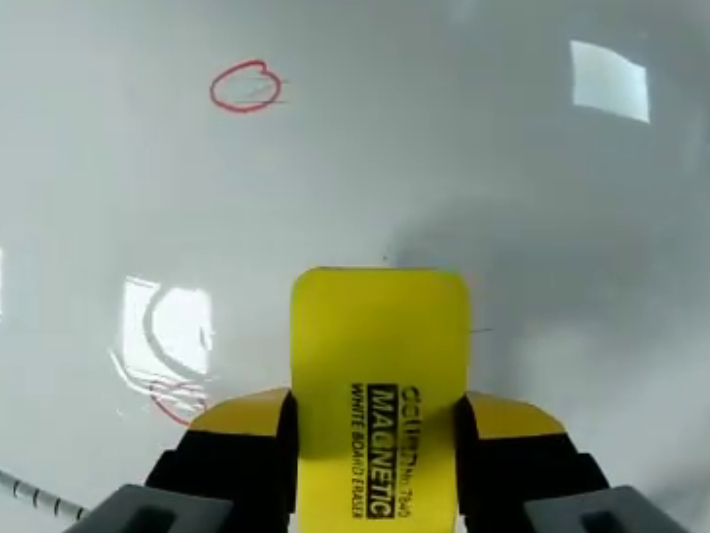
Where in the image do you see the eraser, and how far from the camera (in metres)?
(372, 349), 0.103 metres

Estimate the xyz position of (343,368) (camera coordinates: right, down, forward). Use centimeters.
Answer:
(-0.3, 2.6, 10.3)

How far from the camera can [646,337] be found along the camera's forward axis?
175mm

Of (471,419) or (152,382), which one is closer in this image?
(471,419)

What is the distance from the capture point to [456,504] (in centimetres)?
9.8

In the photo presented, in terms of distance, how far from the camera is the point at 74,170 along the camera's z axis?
0.186m

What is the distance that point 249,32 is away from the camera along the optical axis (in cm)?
17.8

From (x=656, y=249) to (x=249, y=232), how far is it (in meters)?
0.205

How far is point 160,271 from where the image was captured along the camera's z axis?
0.185 meters

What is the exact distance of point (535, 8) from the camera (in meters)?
0.170

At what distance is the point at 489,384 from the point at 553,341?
1.45 inches

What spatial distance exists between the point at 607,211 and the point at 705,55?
145 mm

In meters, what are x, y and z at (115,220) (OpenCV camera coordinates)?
(-0.124, -0.020, 0.185)

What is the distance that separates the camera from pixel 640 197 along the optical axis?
17.2 centimetres

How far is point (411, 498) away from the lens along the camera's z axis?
99 mm

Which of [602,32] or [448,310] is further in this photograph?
[602,32]

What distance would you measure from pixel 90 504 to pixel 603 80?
399mm

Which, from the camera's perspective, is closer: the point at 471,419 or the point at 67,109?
the point at 471,419
